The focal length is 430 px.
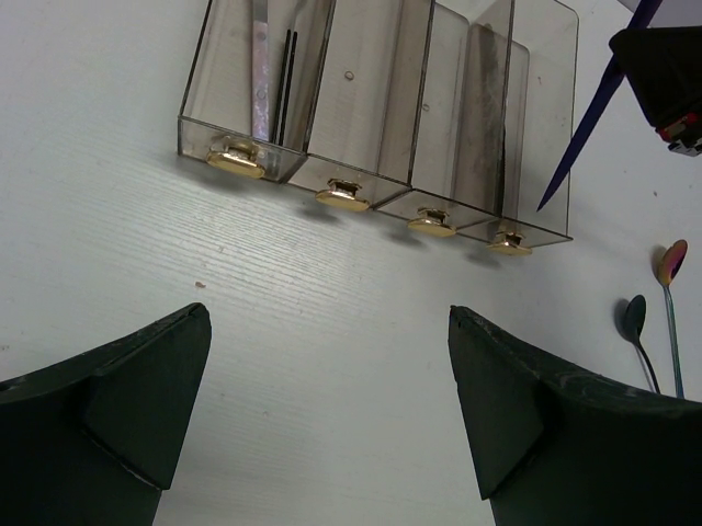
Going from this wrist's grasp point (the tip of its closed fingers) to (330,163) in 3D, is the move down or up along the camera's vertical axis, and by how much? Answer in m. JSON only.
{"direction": "up", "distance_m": 0.084}

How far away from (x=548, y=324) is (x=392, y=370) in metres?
0.181

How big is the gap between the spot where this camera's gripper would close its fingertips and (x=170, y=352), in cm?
5.3

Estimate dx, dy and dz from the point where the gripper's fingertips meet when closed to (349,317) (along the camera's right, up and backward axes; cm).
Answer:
(1.1, -2.3, -19.7)

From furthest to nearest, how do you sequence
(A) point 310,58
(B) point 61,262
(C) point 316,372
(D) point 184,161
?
(A) point 310,58
(C) point 316,372
(D) point 184,161
(B) point 61,262

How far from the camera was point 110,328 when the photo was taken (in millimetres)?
283

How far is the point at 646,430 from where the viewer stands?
0.051 metres

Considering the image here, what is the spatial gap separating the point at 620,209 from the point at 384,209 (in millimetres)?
316

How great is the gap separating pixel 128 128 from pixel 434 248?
0.852 ft

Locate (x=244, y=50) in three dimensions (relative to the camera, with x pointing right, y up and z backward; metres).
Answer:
(-0.077, 0.169, -0.333)

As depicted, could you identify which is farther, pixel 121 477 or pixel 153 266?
pixel 153 266

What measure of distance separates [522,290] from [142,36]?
0.388 m

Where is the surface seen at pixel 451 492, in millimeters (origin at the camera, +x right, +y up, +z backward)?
(93, -192, -364)

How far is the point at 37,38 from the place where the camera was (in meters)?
0.284

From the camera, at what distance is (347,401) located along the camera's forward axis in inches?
13.32

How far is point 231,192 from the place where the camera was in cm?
32.2

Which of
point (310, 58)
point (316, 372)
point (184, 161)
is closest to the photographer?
point (184, 161)

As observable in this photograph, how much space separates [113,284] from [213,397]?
103mm

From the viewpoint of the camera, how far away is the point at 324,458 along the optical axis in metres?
0.326

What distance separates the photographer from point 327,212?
34.9 cm

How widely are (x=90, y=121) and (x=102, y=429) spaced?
0.275m

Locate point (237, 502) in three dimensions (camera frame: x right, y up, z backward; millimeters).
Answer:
(-74, -166, -301)

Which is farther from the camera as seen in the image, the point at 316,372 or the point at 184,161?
the point at 316,372

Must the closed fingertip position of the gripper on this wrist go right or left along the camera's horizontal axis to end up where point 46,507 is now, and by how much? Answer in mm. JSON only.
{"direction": "left", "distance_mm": 45}

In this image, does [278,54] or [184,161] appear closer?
[184,161]

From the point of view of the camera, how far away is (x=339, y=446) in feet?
1.089

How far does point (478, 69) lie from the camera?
1.359 feet
